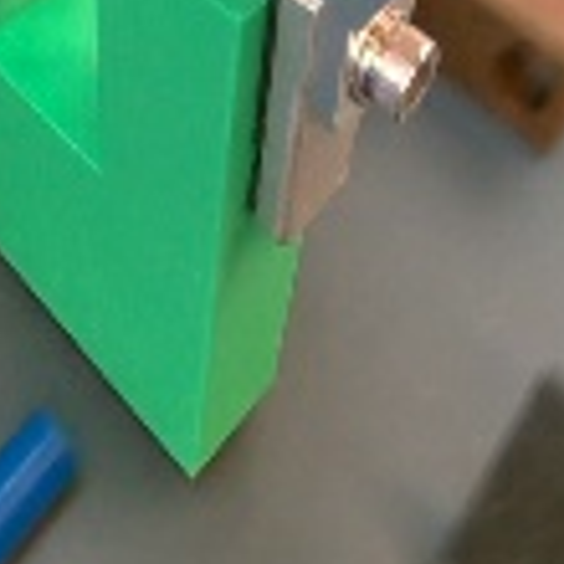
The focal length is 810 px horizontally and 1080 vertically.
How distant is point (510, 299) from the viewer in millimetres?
240

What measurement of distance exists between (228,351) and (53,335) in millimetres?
59

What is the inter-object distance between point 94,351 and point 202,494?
0.039m

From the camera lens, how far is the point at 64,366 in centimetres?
20.5

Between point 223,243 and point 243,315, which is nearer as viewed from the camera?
point 223,243

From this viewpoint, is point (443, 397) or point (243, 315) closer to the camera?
point (243, 315)

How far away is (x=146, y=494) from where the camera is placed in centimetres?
19.3

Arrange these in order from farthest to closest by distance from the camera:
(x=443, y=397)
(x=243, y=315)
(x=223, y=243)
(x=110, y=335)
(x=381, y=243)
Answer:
(x=381, y=243)
(x=443, y=397)
(x=110, y=335)
(x=243, y=315)
(x=223, y=243)

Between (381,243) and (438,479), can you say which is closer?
(438,479)

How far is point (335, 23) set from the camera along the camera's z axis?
12.0cm

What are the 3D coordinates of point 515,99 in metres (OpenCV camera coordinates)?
(0.073, -0.043, 0.265)

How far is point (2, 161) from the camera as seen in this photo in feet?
0.641

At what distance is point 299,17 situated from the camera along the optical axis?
121 millimetres

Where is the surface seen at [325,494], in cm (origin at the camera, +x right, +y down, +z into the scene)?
(1.0, 3.9, 20.2)

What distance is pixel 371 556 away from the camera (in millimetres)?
197

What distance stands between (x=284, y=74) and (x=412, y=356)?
0.110 metres

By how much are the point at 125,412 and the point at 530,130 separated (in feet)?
0.483

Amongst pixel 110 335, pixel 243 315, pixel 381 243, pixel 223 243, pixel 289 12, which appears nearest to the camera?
pixel 289 12

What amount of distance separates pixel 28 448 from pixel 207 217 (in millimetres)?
63

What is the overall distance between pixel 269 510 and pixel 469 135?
0.123 m

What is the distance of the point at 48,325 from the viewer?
21.0 centimetres

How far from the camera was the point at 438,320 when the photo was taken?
9.14 inches

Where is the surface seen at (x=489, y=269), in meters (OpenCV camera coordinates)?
(0.059, -0.003, 0.244)
